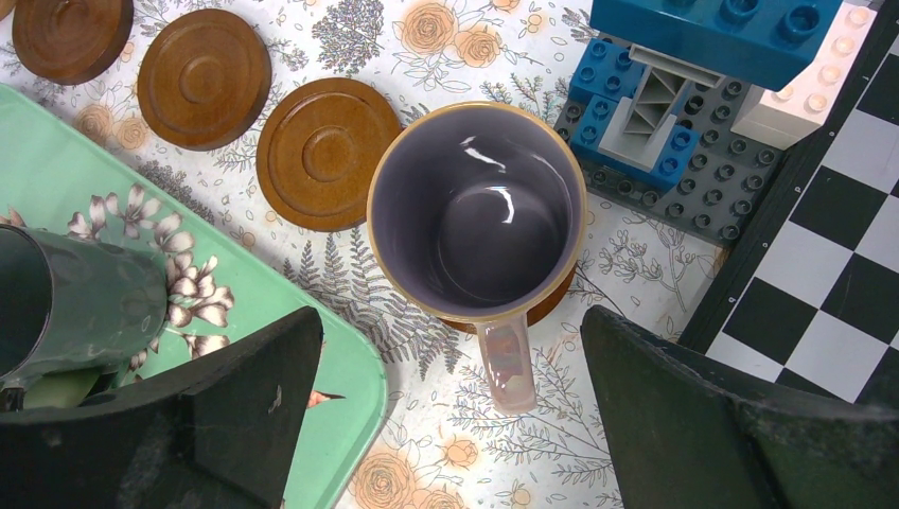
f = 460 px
What side-to-side motion aligns the claw with the end coaster at <70, 32>?
A. right: 13 inches
B. left: 13 inches

B

How far away from the fingertips is the dark green cup?
A. 10 inches
B. 5 inches
C. 19 inches
D. 38 inches

A

Tell me the sideways offset of the green tray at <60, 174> relative to the end effector.
A. right: 13 inches
B. left: 13 inches

B

how far away is the end coaster at <70, 32> from the camera in this shot
A. 27 inches
B. 8 inches
C. 15 inches

C

In gripper-forward terms, how far away is the green tray from the tips?
A. 8 inches
B. 13 inches
C. 5 inches
D. 3 inches

A

